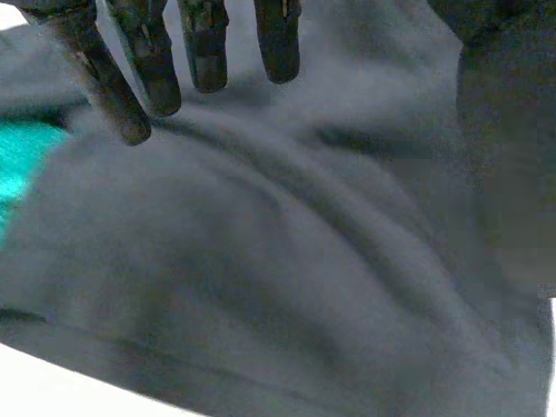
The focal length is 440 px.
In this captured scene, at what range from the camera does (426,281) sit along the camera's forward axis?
0.223 m

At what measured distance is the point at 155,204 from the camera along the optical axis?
0.256 meters

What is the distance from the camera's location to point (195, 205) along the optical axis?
254mm

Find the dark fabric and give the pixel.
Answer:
[266,264]

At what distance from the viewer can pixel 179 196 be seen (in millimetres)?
256

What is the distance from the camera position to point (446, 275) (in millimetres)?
223

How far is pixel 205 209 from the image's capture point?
253 millimetres
